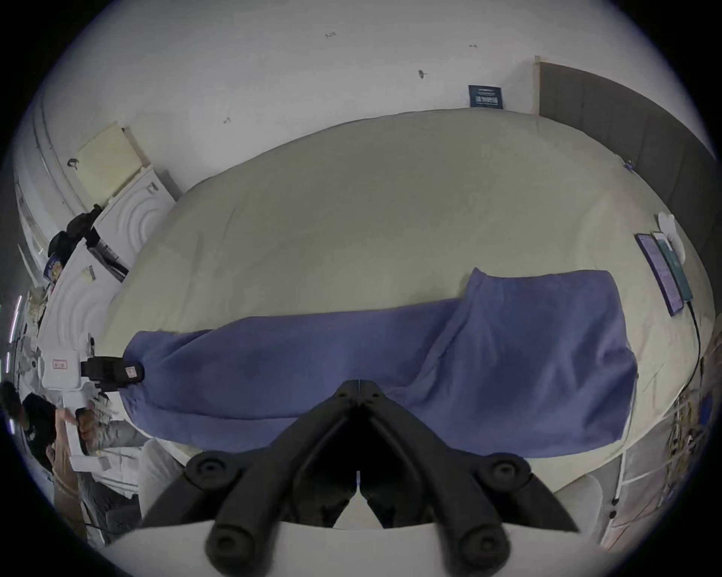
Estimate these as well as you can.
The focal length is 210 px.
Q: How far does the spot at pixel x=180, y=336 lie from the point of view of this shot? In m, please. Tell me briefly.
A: About 0.249 meters from the camera.
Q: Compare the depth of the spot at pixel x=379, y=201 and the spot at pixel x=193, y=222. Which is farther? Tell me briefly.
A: the spot at pixel x=193, y=222
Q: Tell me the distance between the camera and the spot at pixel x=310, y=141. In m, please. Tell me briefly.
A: Roughly 0.697 meters from the viewpoint.
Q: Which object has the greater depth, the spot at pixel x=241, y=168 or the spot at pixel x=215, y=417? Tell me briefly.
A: I think the spot at pixel x=241, y=168.
